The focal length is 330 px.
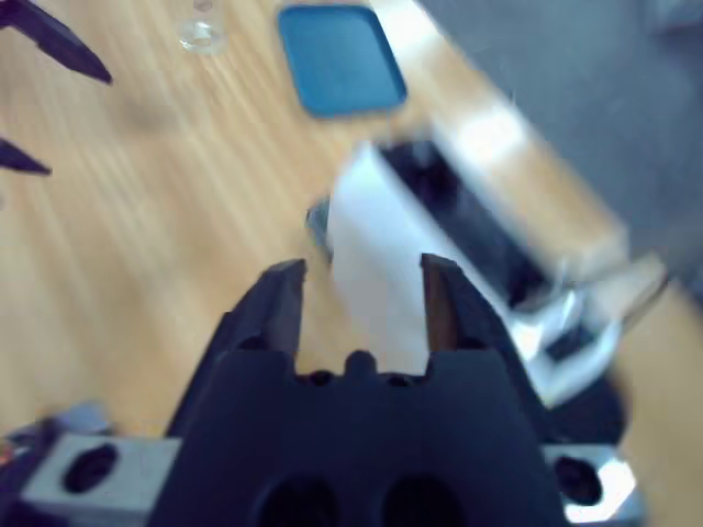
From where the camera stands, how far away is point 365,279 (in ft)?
0.879

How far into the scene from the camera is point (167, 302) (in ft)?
1.206

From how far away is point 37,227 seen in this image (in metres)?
0.369

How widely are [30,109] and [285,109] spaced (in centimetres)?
33.2

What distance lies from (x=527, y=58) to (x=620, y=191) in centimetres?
87.8

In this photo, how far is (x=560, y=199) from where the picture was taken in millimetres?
499

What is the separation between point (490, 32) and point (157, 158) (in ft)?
6.800

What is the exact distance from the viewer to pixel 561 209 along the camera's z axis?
49.4cm

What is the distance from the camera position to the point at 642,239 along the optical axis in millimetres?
1474

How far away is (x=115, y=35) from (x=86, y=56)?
32.7 cm

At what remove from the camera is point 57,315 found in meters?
0.346

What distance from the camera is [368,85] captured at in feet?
1.666

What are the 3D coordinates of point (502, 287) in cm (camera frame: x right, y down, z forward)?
(8.2, 0.5, 18.7)

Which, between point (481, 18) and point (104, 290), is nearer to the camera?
point (104, 290)

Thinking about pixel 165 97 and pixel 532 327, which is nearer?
pixel 532 327

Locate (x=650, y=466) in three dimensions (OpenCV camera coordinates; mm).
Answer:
(353, 228, 383)

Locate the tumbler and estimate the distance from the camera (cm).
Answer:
[200, 36], 48.5 cm

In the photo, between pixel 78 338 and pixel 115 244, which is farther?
pixel 115 244
